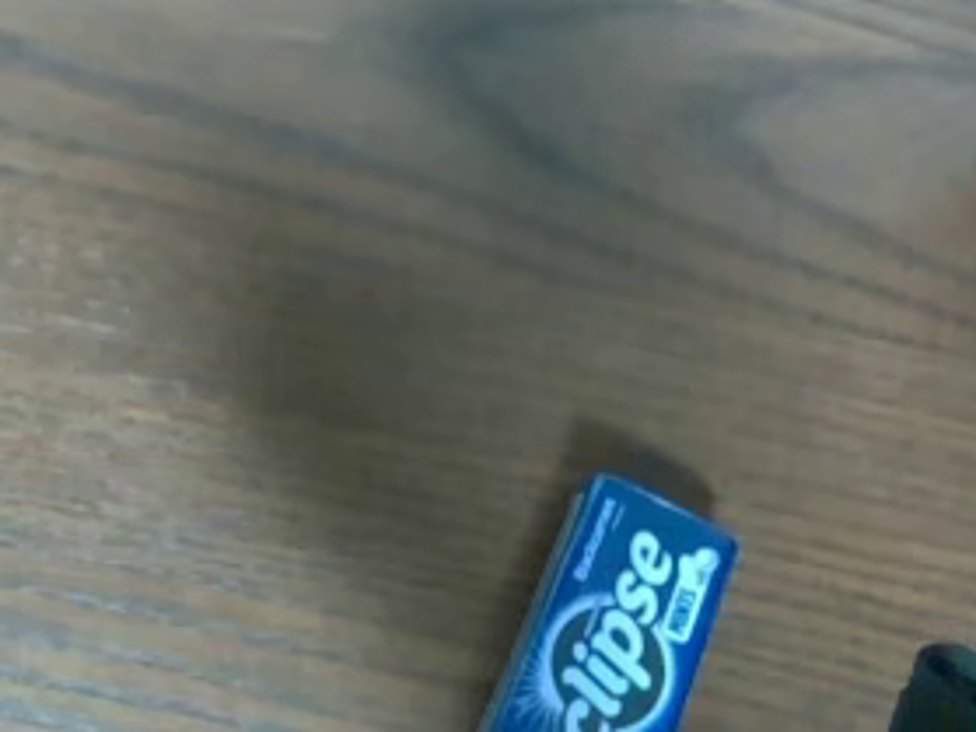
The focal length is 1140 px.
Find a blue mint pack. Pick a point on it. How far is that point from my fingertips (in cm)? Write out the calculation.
Where the fingertips would meet: at (351, 703), depth ≈ 9.5 cm
Blue mint pack: at (589, 695), depth ≈ 25.2 cm
Ahead = object depth - fingertip depth = 25.2 - 9.5 = 15.7 cm
Right of the fingertips ≈ 5.1 cm
Down from the fingertips ≈ 5.4 cm
Distance = √(ahead² + right² + down²) = √(15.7² + 5.1² + 5.4²) = 17.4 cm
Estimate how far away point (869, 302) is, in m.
0.320
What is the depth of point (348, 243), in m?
0.306
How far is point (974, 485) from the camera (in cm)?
30.6
